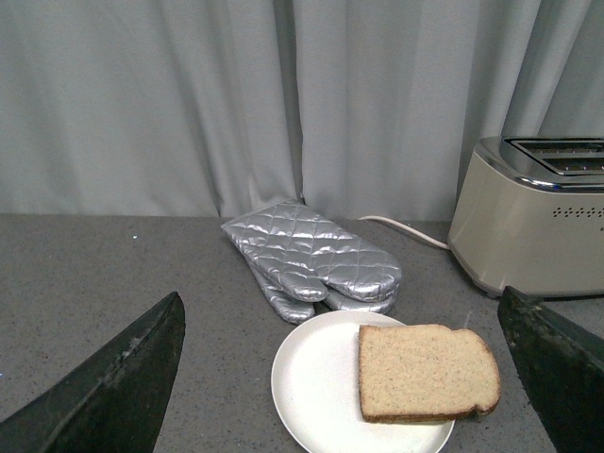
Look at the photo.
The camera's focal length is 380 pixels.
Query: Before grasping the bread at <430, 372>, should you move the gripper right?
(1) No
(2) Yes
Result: 2
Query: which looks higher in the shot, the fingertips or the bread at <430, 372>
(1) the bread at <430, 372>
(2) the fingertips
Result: 2
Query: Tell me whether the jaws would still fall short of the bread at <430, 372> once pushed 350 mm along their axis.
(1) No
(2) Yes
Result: 1
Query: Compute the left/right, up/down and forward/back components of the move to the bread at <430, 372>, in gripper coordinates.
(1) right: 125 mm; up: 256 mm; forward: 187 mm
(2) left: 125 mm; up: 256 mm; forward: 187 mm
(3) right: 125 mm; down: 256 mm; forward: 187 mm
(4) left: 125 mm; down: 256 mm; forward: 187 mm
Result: 3
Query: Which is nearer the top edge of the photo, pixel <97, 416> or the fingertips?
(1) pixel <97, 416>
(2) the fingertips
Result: 2
